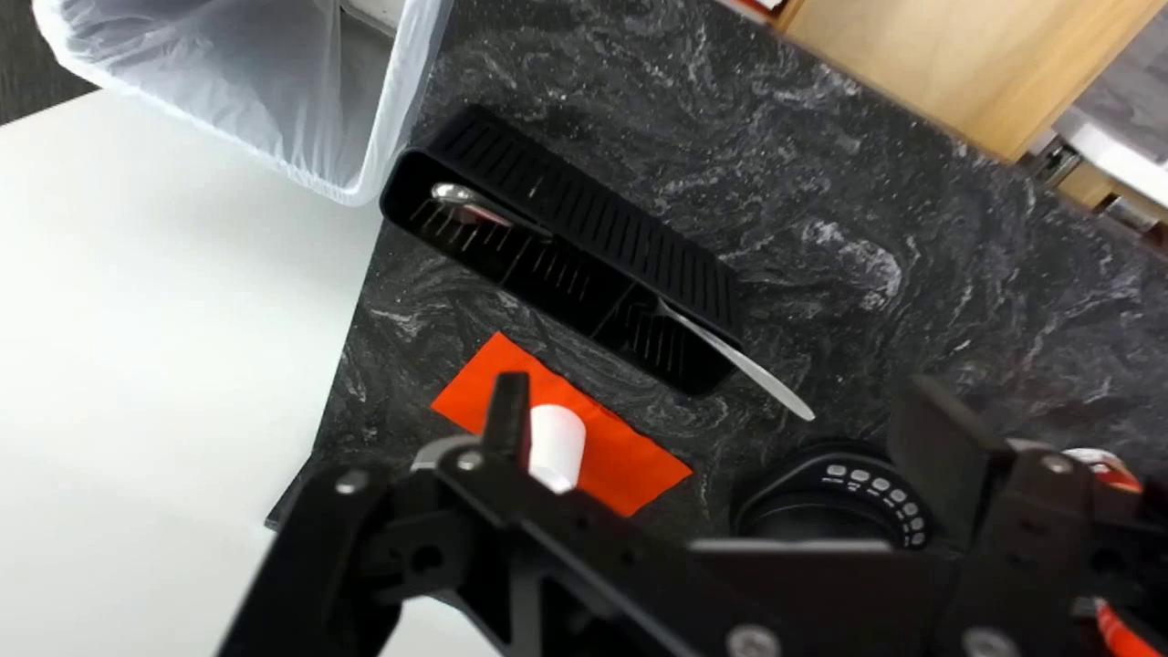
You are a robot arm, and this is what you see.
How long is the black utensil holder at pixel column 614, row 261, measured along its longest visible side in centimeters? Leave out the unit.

25.0

